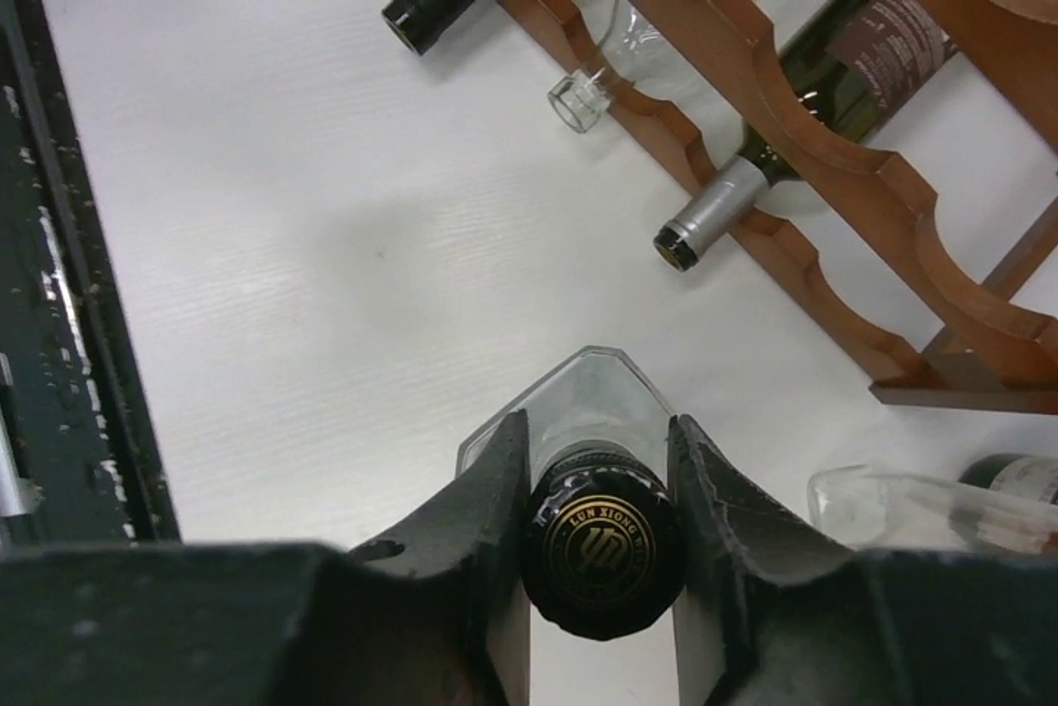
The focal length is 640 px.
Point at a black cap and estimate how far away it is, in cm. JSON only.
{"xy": [603, 537], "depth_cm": 10.2}
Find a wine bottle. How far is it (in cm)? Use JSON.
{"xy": [872, 47], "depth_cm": 32.9}
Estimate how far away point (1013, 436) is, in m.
0.419
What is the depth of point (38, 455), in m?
0.342
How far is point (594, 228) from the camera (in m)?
0.388
